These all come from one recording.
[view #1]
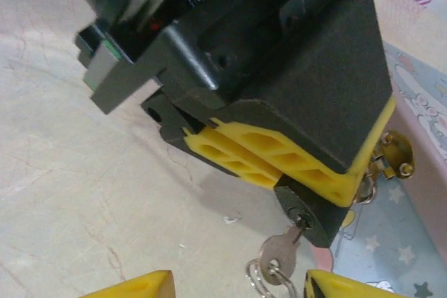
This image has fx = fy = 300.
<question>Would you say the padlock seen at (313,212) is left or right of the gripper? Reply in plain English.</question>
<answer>The padlock seen at (313,212)? right.</answer>
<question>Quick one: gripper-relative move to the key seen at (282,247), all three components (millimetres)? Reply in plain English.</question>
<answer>14 millimetres right, 3 millimetres up and 14 millimetres forward, gripper frame.</answer>
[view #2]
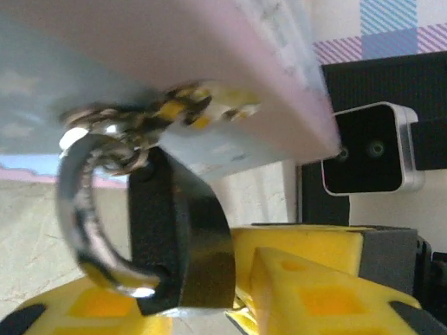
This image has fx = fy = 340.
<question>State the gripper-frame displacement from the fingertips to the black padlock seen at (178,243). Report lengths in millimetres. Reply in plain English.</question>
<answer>Looks like 8 millimetres left, 26 millimetres up and 20 millimetres back.</answer>
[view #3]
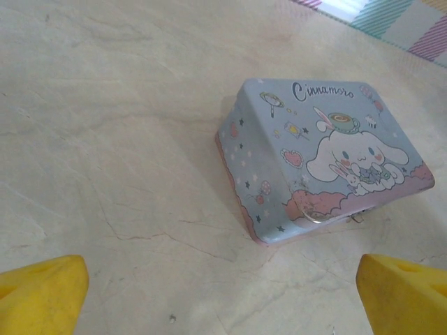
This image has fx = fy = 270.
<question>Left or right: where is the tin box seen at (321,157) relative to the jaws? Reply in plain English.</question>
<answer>I'm going with right.</answer>
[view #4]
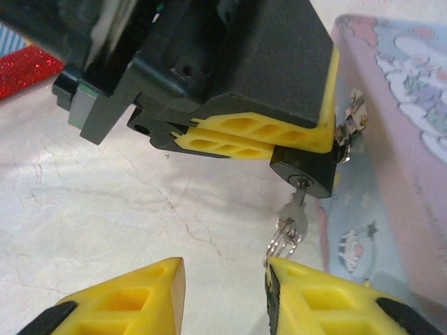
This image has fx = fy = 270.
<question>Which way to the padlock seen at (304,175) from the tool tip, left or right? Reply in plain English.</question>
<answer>Right, I think.</answer>
